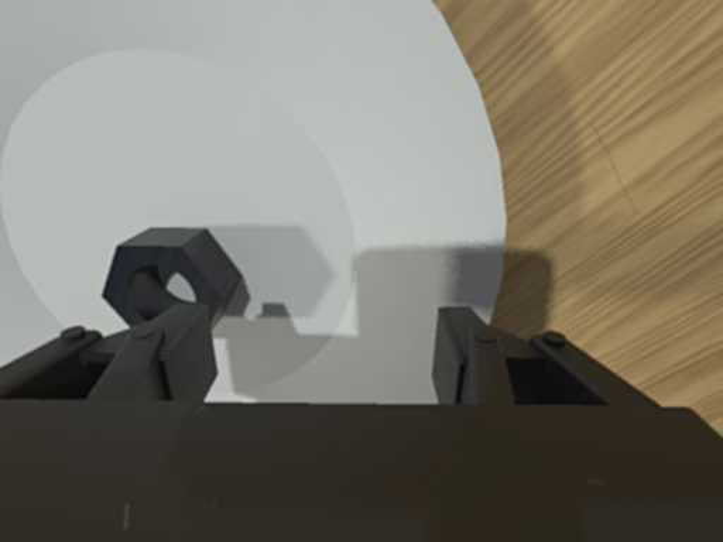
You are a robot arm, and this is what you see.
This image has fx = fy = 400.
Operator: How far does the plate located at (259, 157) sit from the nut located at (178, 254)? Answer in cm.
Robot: 4.3 centimetres.
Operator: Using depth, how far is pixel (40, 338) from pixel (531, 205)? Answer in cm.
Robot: 20.9 centimetres.
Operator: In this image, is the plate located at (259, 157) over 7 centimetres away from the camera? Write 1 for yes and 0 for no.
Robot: 1
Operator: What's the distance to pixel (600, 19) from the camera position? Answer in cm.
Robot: 11.8 centimetres.
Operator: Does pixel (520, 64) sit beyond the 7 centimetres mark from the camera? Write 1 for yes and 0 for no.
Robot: 1
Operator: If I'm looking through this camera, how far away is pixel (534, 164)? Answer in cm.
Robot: 13.6 centimetres.
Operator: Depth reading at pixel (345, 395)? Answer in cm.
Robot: 16.9 centimetres.
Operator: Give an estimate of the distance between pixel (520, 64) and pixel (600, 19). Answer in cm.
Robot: 2.5 centimetres.
